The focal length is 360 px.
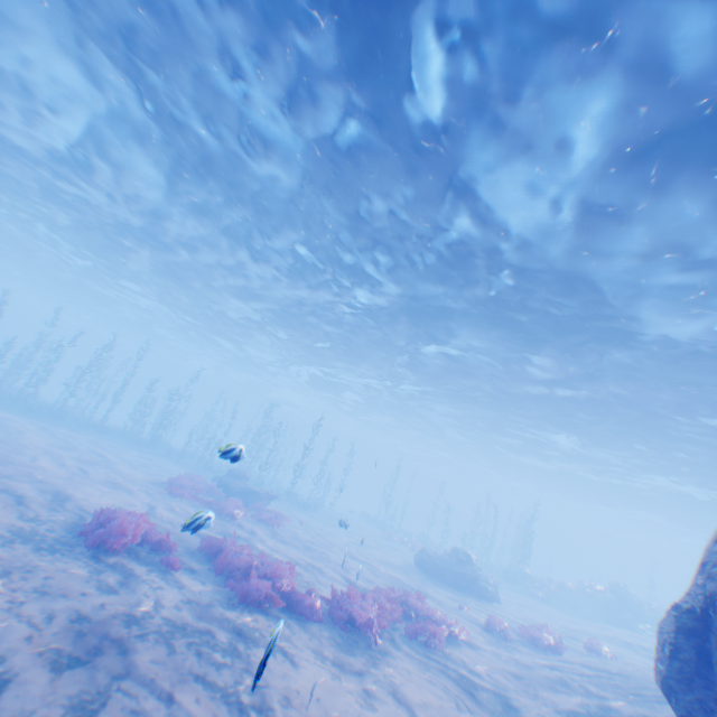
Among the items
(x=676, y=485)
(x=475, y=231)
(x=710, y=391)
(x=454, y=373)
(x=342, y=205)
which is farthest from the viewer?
(x=676, y=485)

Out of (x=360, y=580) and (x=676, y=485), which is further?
(x=676, y=485)

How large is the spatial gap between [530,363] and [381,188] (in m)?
13.2

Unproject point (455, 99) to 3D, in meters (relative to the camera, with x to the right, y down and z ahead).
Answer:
(2.40, -6.42, 8.88)

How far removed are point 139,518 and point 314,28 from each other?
1334 cm

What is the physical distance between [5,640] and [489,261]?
15217 mm

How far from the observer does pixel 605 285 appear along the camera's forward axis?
12.7 meters

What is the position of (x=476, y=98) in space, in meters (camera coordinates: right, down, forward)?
(2.86, -6.31, 8.68)

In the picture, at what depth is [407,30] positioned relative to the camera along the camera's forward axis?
313 inches

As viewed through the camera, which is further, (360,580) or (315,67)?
(360,580)

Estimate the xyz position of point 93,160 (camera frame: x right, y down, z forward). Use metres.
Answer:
(-12.49, -9.32, 16.91)

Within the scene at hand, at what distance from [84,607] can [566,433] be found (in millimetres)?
30819

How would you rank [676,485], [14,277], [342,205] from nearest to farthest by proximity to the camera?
[342,205]
[676,485]
[14,277]

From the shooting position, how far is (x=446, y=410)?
114ft

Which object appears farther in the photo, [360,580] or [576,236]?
[360,580]

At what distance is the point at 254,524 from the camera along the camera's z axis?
17.4m

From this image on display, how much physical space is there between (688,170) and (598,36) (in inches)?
156

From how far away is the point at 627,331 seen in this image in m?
14.6

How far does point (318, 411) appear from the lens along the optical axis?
64875 millimetres

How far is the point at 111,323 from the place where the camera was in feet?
185

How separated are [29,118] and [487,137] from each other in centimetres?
1937

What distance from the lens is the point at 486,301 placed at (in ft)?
53.0

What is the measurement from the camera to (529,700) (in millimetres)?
8789
